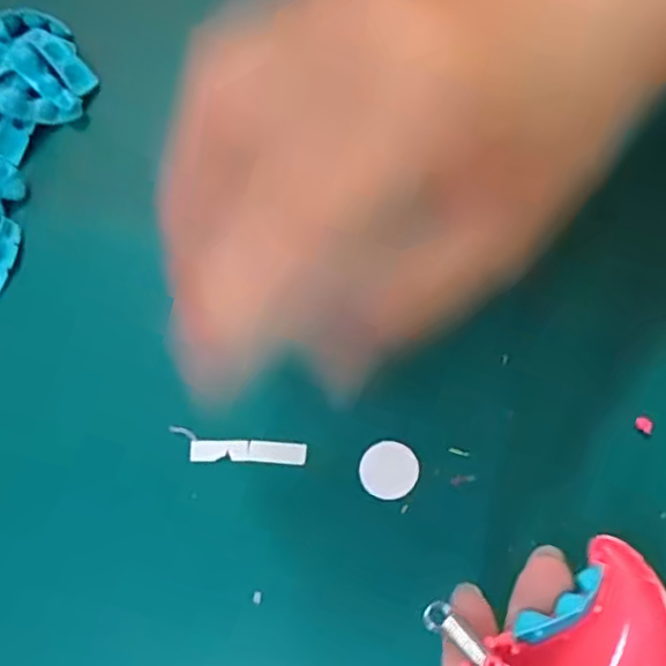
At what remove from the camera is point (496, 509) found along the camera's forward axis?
23.8 cm

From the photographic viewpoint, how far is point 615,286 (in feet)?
0.853

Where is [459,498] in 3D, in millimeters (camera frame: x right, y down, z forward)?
(44, 58, 241)

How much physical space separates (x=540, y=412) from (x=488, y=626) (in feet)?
0.302

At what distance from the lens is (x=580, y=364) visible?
0.254 metres

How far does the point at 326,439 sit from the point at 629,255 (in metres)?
0.126

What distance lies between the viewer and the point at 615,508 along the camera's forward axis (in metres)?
0.234

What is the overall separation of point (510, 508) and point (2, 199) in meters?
0.215

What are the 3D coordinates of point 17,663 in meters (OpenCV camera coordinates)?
(-0.201, 0.214, 0.455)

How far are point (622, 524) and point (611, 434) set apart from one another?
32 millimetres

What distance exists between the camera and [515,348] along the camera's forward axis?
258 mm

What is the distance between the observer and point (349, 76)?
0.171m

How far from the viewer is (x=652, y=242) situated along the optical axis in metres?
0.261

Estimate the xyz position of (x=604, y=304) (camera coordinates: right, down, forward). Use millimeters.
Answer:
(98, -9, 259)

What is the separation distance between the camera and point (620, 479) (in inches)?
9.35

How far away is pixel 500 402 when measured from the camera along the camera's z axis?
0.251 metres
